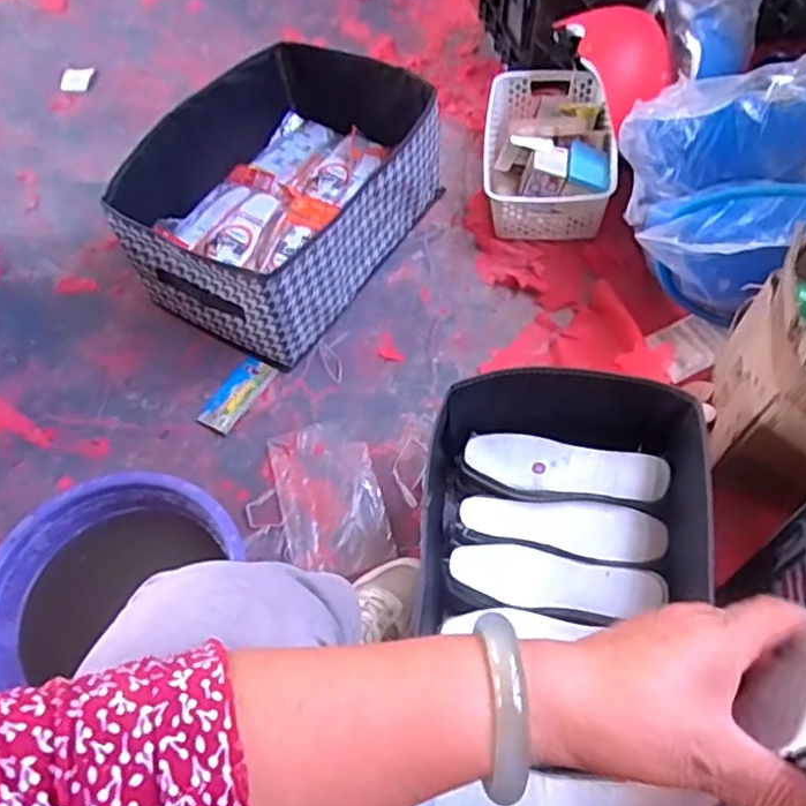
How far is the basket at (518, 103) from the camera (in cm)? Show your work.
Opposite edges: (550, 69), (550, 241)
True span ≈ 27.5 cm
Span in the image = 241 − 69 = 172 px
Focal length ≈ 690 px
Distance from the camera = focal length × true span / span in the image = 690 × 27.5 / 172 = 110.3 cm
